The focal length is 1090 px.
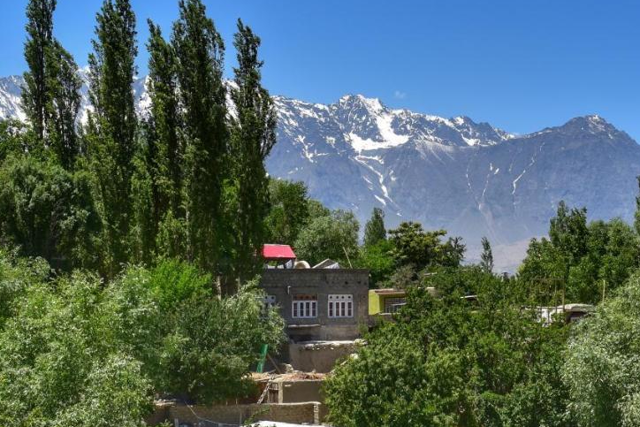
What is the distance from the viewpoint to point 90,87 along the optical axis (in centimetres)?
4195

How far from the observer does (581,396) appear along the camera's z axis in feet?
81.2

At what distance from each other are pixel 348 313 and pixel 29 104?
1599 cm

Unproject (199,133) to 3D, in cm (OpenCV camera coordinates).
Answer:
(-423, -280, 3870)

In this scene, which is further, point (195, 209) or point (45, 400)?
point (195, 209)

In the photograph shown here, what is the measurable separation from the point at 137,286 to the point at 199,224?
8.53 meters

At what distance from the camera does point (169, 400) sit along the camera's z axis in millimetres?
31518

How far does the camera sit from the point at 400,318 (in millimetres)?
38453

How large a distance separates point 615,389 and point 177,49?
21.7 metres

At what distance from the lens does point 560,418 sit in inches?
1029

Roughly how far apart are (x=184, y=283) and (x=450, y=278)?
1786 centimetres

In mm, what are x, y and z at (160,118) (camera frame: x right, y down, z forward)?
(-5538, -3297, 38404)

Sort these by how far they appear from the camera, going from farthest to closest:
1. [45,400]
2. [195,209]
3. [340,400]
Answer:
[195,209], [340,400], [45,400]

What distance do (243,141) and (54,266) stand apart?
841cm

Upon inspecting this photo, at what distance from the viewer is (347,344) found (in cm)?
4088

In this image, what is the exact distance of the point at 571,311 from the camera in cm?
5087

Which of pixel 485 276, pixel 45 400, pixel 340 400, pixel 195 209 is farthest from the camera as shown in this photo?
pixel 485 276

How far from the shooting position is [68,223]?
40209 mm

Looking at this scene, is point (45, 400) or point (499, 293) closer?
point (45, 400)

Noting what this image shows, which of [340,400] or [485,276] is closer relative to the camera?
[340,400]

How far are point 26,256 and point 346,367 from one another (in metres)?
17.1

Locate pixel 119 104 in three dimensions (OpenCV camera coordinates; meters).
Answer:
(-7.06, -3.85, 39.13)

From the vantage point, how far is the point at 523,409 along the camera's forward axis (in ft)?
87.9
